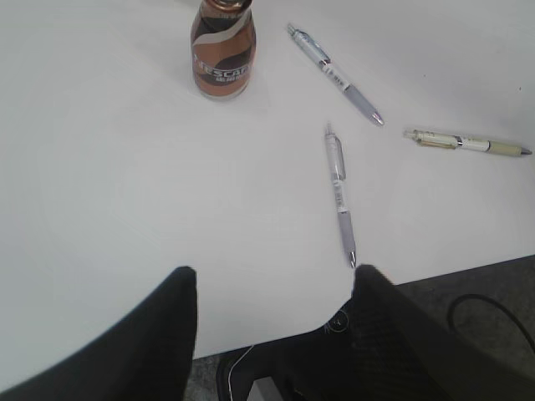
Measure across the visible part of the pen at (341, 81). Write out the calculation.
Real span ~ 15.1 cm
Opposite edges: (288, 24), (383, 125)
Span in pixels = sqrt((383 - 288)**2 + (125 - 24)**2) = 139 px
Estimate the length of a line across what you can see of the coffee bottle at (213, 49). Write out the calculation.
Real span ~ 5.4 cm
Opposite edges: (191, 49), (255, 49)
Span in pixels = 255 - 191 = 64 px
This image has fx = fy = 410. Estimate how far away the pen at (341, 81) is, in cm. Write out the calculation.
Distance from the camera = focal length * real span / span in pixels = 410 * 15.1 / 139 = 44.5 cm
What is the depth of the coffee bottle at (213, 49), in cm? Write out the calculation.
Distance from the camera = focal length * real span / span in pixels = 410 * 5.4 / 64 = 34.6 cm
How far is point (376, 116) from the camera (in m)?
0.443
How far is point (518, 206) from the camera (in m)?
0.450
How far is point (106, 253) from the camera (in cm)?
37.3
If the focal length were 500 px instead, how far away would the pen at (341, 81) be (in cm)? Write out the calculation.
Distance from the camera = focal length * real span / span in pixels = 500 * 15.1 / 139 = 54.3 cm
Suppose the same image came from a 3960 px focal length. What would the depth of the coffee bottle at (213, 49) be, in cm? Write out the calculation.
Distance from the camera = focal length * real span / span in pixels = 3960 * 5.4 / 64 = 334.1 cm
